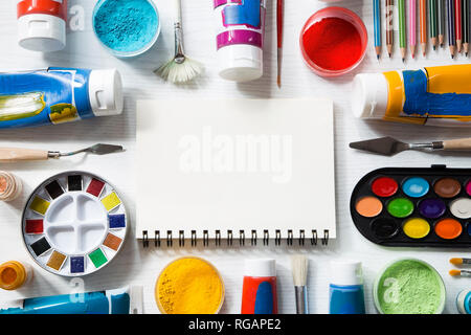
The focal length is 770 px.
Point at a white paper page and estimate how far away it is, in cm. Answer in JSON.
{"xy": [234, 166], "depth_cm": 81.1}
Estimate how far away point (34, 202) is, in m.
0.801
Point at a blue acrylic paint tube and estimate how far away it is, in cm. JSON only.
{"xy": [346, 288], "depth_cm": 77.6}
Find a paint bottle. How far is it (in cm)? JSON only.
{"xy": [260, 287], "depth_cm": 78.0}
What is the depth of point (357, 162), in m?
0.818
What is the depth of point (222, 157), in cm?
81.2
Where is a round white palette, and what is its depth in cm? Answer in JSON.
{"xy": [74, 224], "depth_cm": 79.2}
